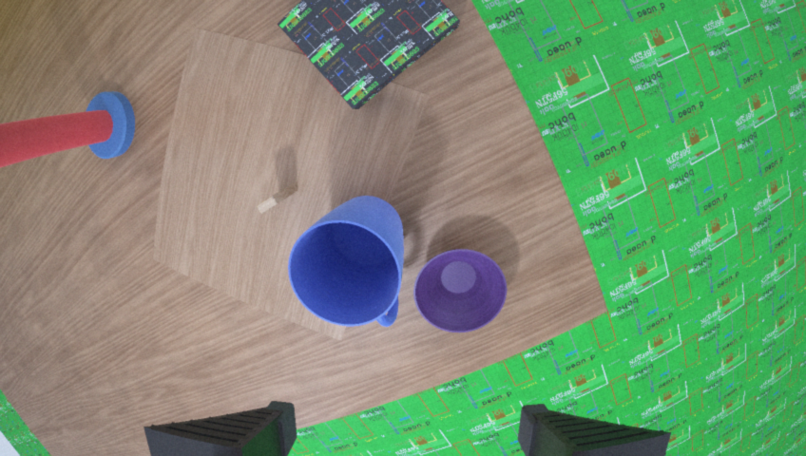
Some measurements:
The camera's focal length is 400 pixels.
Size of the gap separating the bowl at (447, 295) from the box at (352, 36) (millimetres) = 166
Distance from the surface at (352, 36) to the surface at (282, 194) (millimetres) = 172
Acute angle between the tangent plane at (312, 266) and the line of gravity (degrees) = 3
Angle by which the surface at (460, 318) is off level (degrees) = 56
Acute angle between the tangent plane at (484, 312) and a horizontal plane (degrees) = 58
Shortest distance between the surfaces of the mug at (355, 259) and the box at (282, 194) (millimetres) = 45
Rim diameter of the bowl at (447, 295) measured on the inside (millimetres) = 94
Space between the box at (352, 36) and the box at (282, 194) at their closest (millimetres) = 110
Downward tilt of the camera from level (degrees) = 72
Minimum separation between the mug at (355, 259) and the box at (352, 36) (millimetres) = 90
